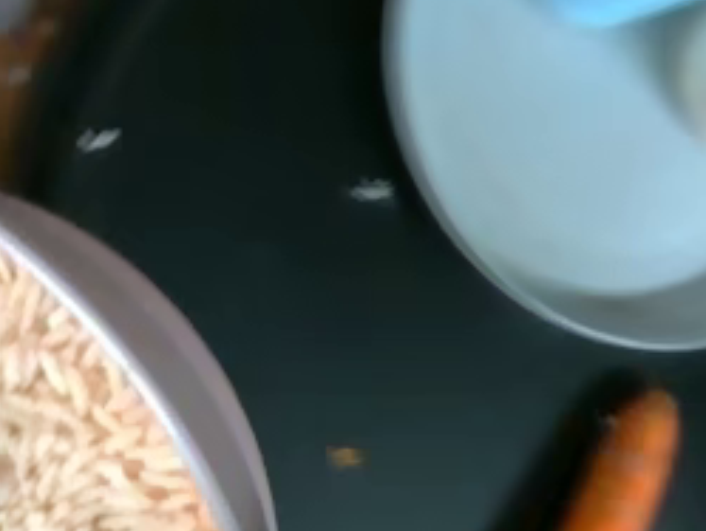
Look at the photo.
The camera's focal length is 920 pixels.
- point-to-point distance pixel column 211, row 100–pixel column 696, row 475 (cm): 21.2
- measured depth of pixel column 415, row 15 (cm): 30.2
- sensor-to-pixel column 350, row 251 distance (cm): 30.2
- pixel column 696, row 475 range from camera (cm): 33.2
- depth of pixel column 616, row 9 (cm): 30.3
- estimated depth of pixel column 211, row 78 (cm): 29.1
- pixel column 664, row 509 camera range (cm): 32.8
